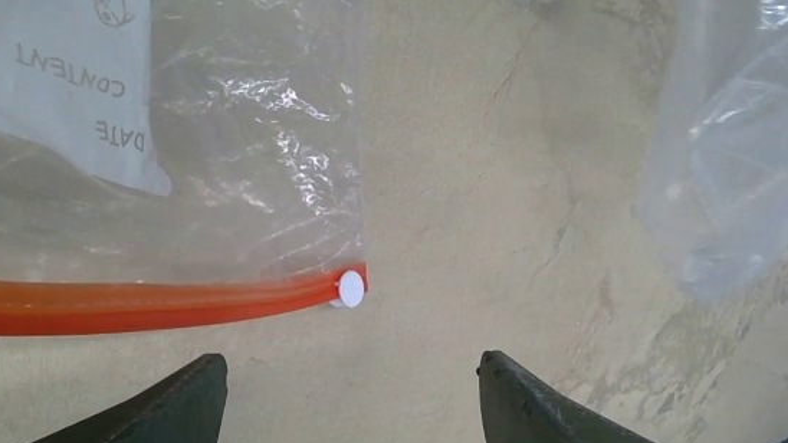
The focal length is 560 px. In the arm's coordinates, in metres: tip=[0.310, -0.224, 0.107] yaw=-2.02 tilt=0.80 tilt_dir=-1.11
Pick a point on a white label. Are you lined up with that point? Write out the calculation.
White label: pixel (35, 16)
Going straight down, the gripper lands at: (244, 293)
Offset right in the picture: about -0.063 m
Offset up in the picture: about 0.081 m
Picture right, in the arm's axes = (cos(yaw), sin(yaw)) = (cos(-2.02), sin(-2.02)) = (-0.434, -0.901)
Picture up, in the arm's axes = (-sin(yaw), cos(yaw)) = (0.901, -0.434)
Move = offset right * picture right + offset up * picture up = -0.063 * (-0.434, -0.901) + 0.081 * (0.901, -0.434) = (0.100, 0.022) m
New position = tip + move = (0.310, -0.224) + (0.100, 0.022) = (0.410, -0.202) m
Distance to move = sqrt(0.100^2 + 0.022^2) = 0.102 m
Lined up (within 0.02 m)? 0.102 >= 0.02, so no
